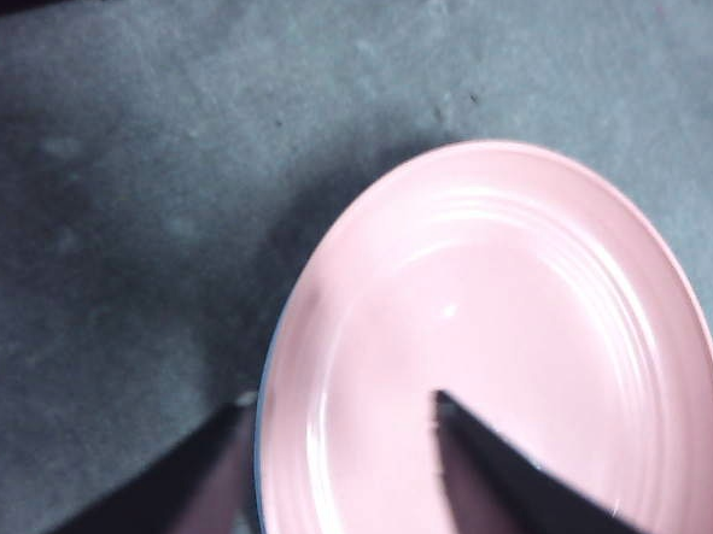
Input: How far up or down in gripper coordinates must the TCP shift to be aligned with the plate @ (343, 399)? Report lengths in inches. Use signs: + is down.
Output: 1.3
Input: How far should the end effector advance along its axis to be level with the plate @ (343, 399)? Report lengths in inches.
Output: 2.2
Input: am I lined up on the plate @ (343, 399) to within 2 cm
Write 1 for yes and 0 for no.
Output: 0
